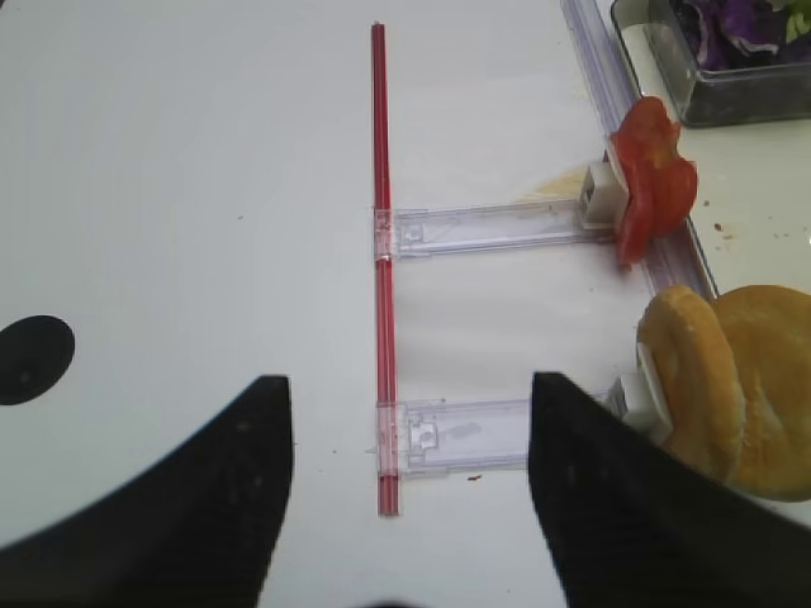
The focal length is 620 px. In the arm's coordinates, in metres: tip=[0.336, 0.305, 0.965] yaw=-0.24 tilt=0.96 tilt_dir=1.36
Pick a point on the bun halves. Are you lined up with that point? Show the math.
Bun halves: pixel (725, 386)
Going straight down, the gripper lands at: (426, 578)
Offset right in the picture ≈ 0.116 m
Offset up in the picture ≈ 0.050 m
Picture right, in the arm's axes = (cos(yaw), sin(yaw)) = (cos(-0.24), sin(-0.24)) = (0.971, -0.238)
Picture up, in the arm's axes = (-sin(yaw), cos(yaw)) = (0.238, 0.971)
Move = offset right * picture right + offset up * picture up = 0.116 * (0.971, -0.238) + 0.050 * (0.238, 0.971) = (0.125, 0.021) m
New position = tip + move = (0.336, 0.305) + (0.125, 0.021) = (0.461, 0.326) m
Length of the move = sqrt(0.125^2 + 0.021^2) = 0.127 m
Lined up (within 0.02 m)? 0.127 >= 0.02, so no
